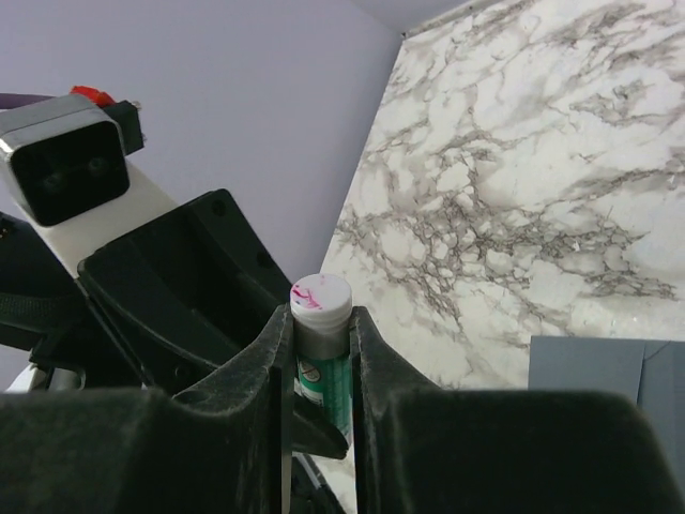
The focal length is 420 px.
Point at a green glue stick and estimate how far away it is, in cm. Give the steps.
Location: (319, 297)
Opposite edges: (321, 274), (321, 406)
Size in pixels = 406 - 274 = 132 px
True size ≈ 4.6 cm
Distance = focal length × true size / size in pixels = 420 × 4.6 / 132 = 14.6 cm
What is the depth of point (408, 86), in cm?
70.0
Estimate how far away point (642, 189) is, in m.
0.342
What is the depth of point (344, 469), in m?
0.569
